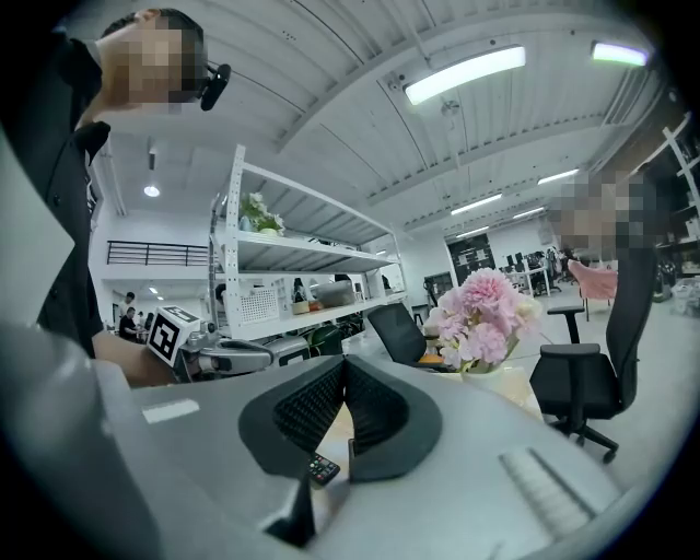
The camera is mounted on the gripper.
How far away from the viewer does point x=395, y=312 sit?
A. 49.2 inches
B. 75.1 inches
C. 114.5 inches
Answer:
A.
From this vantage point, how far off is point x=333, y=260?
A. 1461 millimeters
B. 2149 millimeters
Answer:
A.
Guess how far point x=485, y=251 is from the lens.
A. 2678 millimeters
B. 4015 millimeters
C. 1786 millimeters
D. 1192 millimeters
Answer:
B.
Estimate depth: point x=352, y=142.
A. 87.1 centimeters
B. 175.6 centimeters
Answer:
B.
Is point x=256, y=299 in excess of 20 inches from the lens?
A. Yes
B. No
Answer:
A.
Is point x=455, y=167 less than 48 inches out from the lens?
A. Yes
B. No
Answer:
B.
